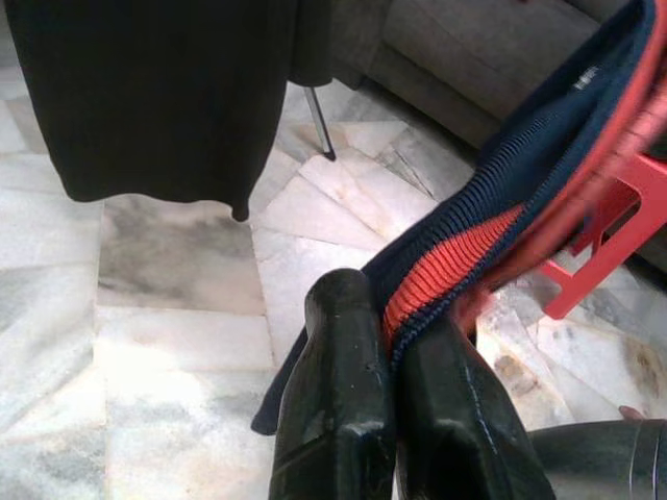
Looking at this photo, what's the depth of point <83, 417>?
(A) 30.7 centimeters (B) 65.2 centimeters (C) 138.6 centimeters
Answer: (B) 65.2 centimeters
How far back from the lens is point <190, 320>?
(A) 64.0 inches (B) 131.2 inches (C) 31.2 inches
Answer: (C) 31.2 inches
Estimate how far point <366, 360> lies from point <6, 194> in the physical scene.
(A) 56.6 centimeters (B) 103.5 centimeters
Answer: (B) 103.5 centimeters
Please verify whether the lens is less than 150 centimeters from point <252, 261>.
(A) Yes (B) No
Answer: (A) Yes
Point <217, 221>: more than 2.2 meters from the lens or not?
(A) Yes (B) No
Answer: (B) No
